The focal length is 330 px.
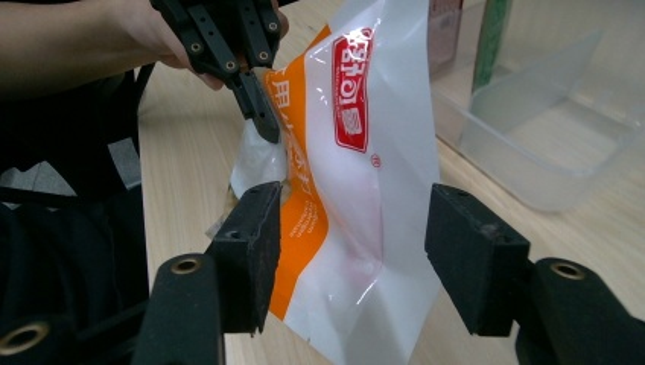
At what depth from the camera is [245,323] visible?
7.2 cm

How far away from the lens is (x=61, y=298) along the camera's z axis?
275 millimetres

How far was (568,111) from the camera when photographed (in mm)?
286

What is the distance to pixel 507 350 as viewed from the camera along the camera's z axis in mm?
179

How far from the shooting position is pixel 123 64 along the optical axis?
30.7 cm

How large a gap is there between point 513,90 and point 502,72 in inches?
4.52

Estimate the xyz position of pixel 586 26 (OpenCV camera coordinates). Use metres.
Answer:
(0.214, -0.126, 0.266)

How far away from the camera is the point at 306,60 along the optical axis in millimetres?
145

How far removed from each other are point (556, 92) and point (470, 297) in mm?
280

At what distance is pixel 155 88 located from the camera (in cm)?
44.9

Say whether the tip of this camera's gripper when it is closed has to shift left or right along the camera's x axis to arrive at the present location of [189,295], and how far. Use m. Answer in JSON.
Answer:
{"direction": "left", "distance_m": 0.032}

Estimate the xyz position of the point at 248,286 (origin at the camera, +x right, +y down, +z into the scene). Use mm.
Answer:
(-16, 22, 70)

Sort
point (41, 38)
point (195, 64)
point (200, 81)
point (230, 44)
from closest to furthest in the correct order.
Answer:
point (195, 64) → point (230, 44) → point (41, 38) → point (200, 81)

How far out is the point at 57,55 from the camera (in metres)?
0.298

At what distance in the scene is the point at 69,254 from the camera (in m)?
0.313

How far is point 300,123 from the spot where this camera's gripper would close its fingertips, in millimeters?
56

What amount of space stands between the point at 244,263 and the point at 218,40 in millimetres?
168

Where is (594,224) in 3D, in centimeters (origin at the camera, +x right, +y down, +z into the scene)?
(18.0, 2.8, 21.7)

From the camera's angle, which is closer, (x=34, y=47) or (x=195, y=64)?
(x=195, y=64)

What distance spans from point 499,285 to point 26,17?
404 mm

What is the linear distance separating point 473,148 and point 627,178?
107 mm

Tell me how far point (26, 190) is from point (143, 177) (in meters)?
1.181

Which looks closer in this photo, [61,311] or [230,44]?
[230,44]

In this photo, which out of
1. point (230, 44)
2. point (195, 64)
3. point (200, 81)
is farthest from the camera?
point (200, 81)

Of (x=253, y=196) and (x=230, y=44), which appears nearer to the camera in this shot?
(x=253, y=196)

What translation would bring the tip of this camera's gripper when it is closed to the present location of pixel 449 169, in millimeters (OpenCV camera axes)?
(95, -17, 157)

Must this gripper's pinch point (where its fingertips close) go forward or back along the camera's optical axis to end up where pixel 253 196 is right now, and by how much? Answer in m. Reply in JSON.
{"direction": "back", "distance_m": 0.021}
